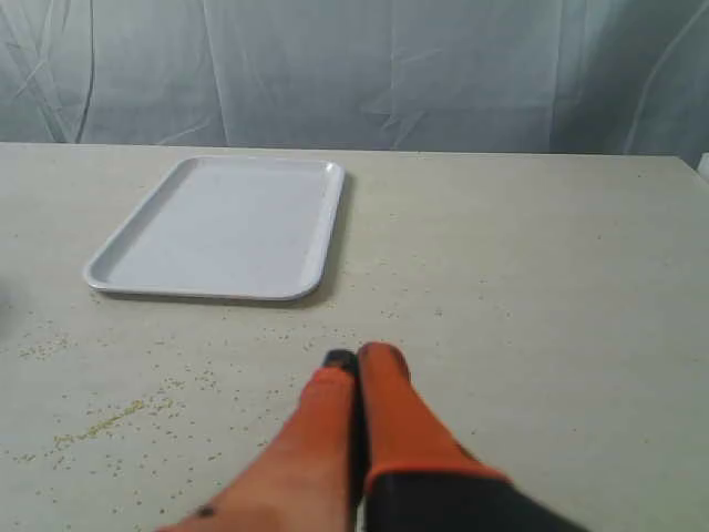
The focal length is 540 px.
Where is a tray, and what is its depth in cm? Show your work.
Location: (223, 227)
Edge pixels: (124, 222), (331, 232)
Size in pixels = √((331 − 124)² + (232 − 222)²) = 207 px
True size ≈ 19.4 cm
Distance = focal length × true size / size in pixels = 540 × 19.4 / 207 = 50.6 cm
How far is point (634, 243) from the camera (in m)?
0.501
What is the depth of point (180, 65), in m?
0.760
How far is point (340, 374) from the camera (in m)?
0.103
